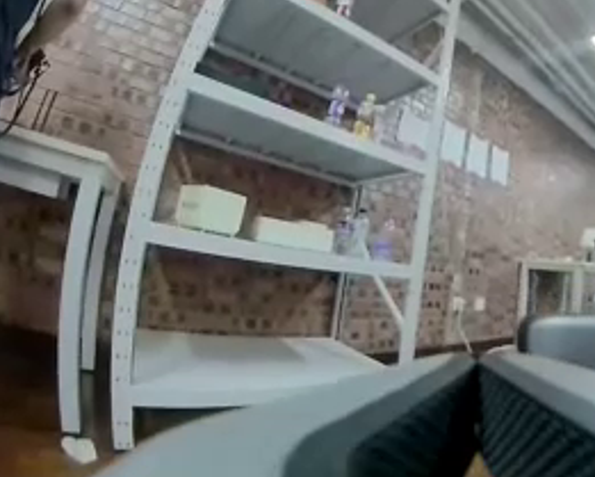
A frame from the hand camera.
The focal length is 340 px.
- Say the depth of the spot at x=261, y=103.
- Maybe 1.01 meters.
- Determine whether the spot at x=539, y=199 is located at a distance greater than 5.6 meters from the camera. (Y/N)
- N
- The spot at x=336, y=293 vs the spot at x=333, y=361: how much deeper into the scene is the first?
- Roughly 0.40 meters farther from the camera.
- Of the two, the spot at x=361, y=163 and the spot at x=550, y=78, which one is farther back?
- The spot at x=550, y=78.
